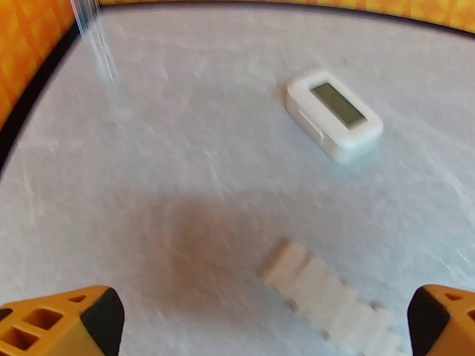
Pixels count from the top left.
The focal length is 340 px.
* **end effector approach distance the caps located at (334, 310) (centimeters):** 6.5
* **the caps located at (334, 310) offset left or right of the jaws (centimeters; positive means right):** 6.1
